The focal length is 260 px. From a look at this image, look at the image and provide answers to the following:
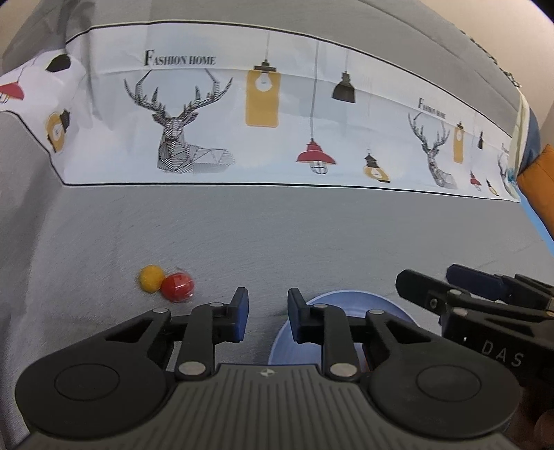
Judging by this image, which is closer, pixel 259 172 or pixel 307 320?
pixel 307 320

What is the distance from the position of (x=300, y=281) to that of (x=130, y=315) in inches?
7.55

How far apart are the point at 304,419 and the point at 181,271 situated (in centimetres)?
24.7

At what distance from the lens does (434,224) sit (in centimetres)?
43.5

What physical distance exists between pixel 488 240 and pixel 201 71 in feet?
2.381

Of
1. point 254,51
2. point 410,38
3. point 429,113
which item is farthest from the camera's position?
point 429,113

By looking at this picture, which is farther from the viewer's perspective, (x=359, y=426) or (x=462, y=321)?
(x=462, y=321)

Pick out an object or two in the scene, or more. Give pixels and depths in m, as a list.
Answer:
- red ball fruit (177, 286): 0.229 m
- yellow ball fruit (151, 278): 0.233 m
- bed (242, 235): 0.320 m

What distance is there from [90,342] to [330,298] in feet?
0.774

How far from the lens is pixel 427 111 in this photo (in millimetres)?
527

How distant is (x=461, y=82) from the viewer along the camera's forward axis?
505 millimetres

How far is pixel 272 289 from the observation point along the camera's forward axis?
28.0cm

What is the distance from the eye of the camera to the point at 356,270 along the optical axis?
32.2 cm

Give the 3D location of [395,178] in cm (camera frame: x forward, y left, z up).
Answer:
(50.0, -27.0, 11.6)

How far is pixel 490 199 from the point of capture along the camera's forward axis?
2.056 feet

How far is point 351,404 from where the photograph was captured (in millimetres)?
47

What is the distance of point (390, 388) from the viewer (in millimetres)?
49

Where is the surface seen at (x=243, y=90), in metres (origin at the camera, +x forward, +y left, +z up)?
(0.408, 0.048, 0.252)
